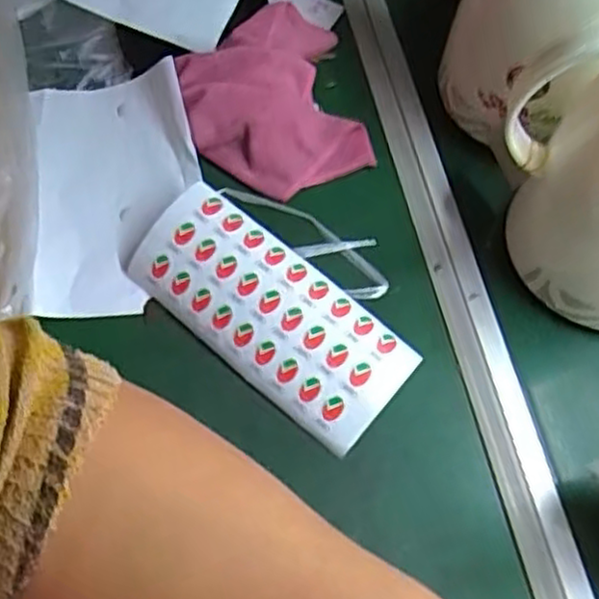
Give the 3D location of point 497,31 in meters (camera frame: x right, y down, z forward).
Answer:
(0.157, -0.213, 0.592)

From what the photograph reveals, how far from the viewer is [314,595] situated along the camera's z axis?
234 millimetres

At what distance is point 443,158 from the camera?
65.2 cm

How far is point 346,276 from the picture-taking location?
0.606 meters

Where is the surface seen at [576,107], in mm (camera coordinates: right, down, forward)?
(194, -134, 522)

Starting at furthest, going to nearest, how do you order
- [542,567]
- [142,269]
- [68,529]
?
[142,269] > [542,567] > [68,529]

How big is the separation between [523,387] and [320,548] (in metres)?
0.375

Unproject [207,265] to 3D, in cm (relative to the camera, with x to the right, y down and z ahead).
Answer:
(-7.2, -2.7, 57.2)

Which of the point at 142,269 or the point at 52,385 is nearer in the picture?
the point at 52,385

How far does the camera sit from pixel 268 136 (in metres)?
0.625

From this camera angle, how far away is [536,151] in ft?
1.776

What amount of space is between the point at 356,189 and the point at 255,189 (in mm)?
88

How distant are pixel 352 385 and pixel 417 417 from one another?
57 millimetres

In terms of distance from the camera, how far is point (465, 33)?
0.621 metres

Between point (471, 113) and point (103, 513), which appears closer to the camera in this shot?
point (103, 513)

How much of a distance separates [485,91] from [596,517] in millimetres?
345

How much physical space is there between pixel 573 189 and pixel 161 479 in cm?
39.9

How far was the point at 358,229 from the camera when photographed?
2.033 feet

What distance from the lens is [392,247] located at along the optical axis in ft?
2.017

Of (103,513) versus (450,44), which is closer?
(103,513)

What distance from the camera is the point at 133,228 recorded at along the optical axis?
0.613 m

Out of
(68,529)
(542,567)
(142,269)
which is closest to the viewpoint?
(68,529)

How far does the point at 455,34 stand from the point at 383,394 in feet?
1.045
